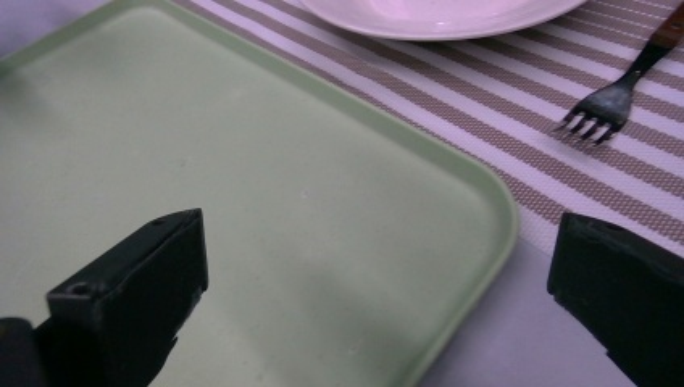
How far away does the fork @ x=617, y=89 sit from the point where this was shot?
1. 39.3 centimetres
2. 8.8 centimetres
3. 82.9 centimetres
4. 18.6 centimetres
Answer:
4. 18.6 centimetres
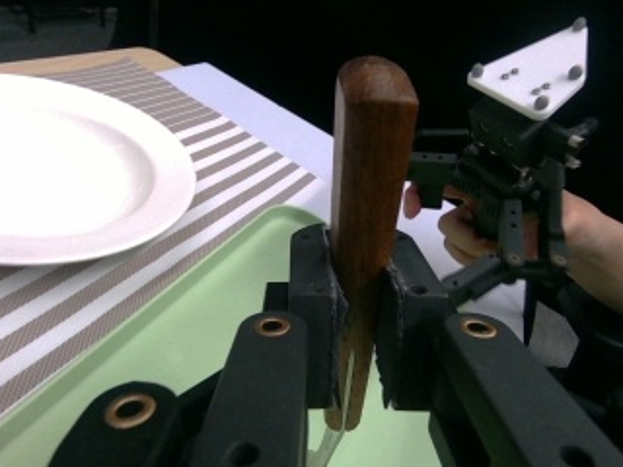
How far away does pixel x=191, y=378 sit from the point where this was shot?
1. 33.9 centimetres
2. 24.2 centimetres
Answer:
2. 24.2 centimetres
